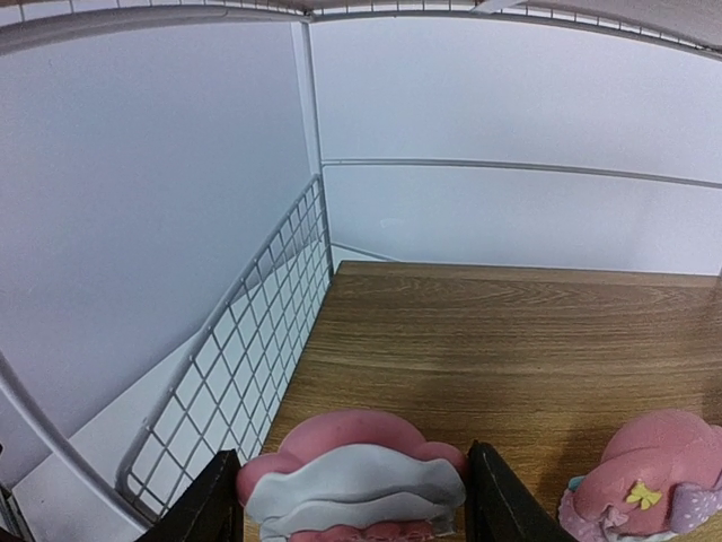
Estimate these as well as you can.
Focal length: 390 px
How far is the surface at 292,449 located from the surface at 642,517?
0.091 meters

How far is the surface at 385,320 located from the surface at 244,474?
0.140 meters

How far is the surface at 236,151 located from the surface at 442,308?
0.503 meters

